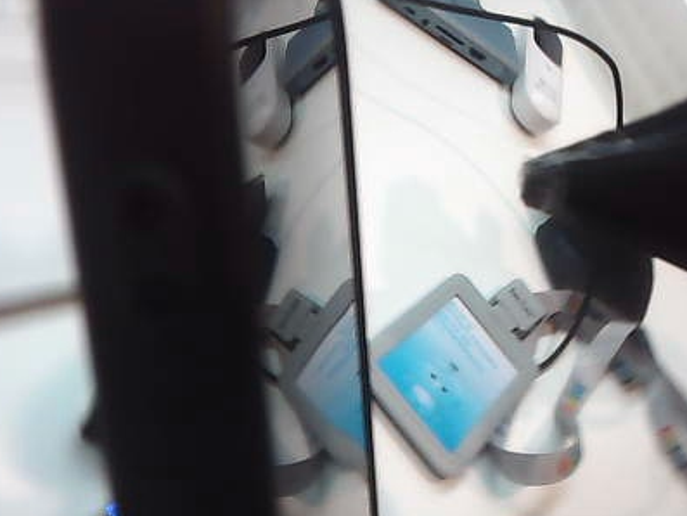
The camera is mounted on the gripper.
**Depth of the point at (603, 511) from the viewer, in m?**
The camera is 0.374 m from the point at (603, 511).

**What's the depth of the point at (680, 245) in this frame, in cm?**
About 19.7 cm from the camera.

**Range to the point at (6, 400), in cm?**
Roughly 23.8 cm.

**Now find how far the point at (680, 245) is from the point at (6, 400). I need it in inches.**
Just about 7.7 in.

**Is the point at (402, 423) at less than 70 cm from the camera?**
Yep

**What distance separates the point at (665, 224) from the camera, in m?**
Somewhere near 0.197 m.

